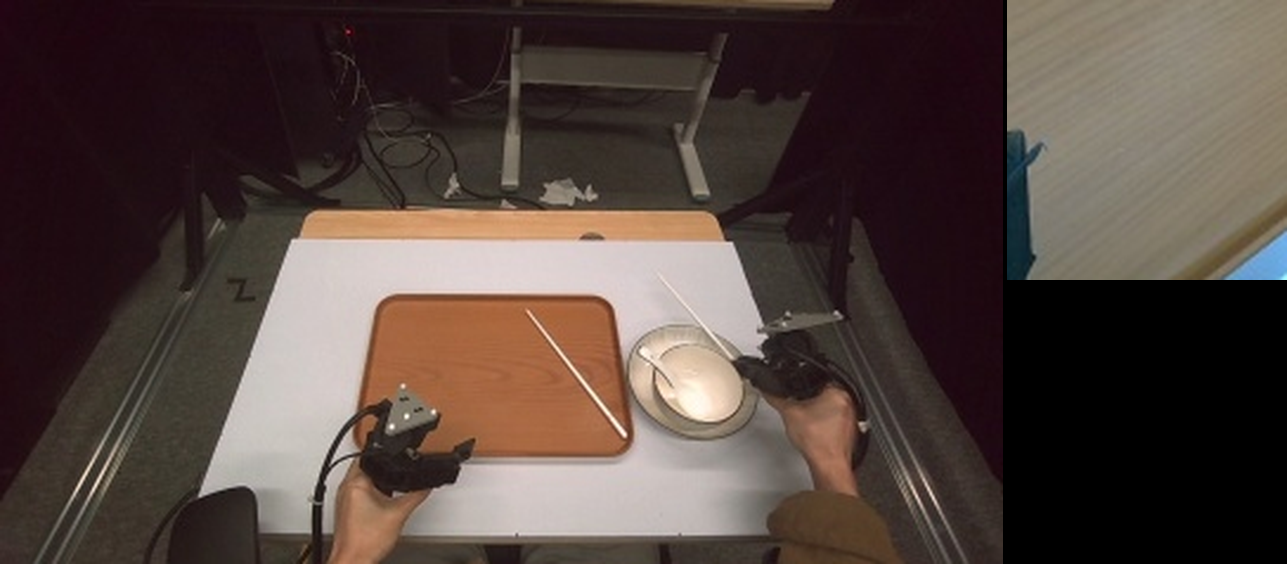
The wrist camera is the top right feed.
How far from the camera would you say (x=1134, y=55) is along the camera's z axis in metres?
0.197

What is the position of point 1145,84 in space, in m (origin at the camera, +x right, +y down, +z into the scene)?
(-0.001, -0.017, 0.192)

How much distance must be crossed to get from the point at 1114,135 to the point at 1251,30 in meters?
0.064

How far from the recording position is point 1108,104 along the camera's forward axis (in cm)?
18.7

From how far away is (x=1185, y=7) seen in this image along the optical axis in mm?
212

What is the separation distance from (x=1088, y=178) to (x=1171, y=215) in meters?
0.025

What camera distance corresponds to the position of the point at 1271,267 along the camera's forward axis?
0.556 feet

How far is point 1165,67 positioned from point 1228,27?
0.029m

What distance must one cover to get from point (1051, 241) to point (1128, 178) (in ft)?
0.093

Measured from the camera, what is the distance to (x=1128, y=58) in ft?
0.645

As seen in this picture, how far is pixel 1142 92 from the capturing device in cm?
19.1

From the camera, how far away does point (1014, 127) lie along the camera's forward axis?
17.8cm

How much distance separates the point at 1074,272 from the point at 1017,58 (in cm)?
7.0

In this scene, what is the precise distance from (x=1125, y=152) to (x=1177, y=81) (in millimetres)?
31

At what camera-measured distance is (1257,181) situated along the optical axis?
0.180 metres

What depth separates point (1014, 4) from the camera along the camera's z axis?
0.201 meters

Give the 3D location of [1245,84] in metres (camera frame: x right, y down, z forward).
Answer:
(0.031, -0.018, 0.198)

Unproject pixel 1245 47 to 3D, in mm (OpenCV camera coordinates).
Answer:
(32, -31, 206)
